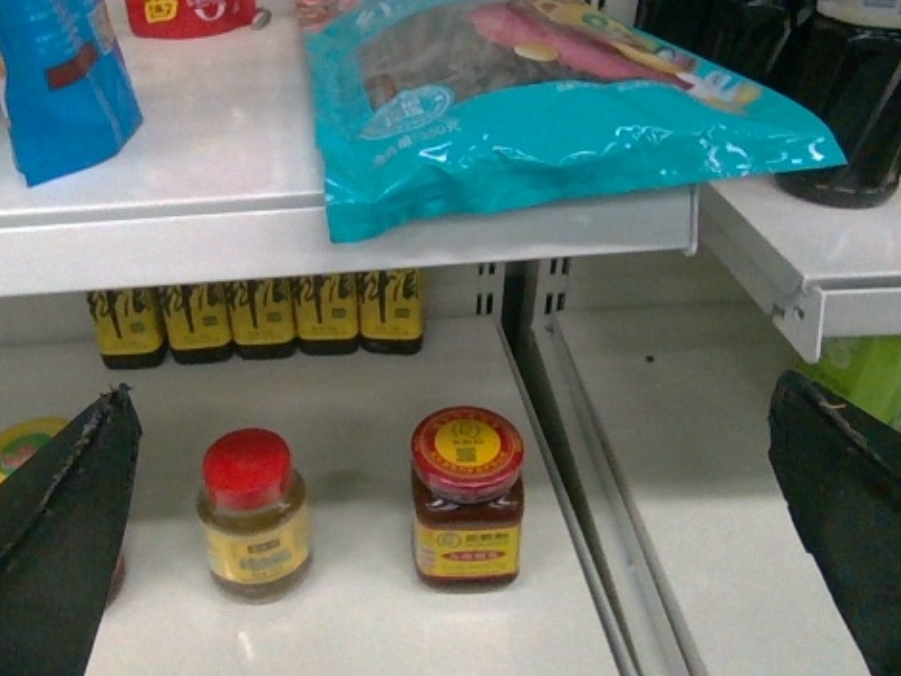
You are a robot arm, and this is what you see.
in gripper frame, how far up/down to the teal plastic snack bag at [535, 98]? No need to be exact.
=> 4 centimetres down
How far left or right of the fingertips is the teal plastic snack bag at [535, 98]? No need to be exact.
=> 6 centimetres to the right
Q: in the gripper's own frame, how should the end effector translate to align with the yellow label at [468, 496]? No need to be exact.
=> 5 centimetres to the right / 29 centimetres down
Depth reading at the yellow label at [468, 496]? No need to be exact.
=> 46 centimetres
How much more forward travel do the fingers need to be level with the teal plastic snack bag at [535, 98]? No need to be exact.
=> 23 centimetres
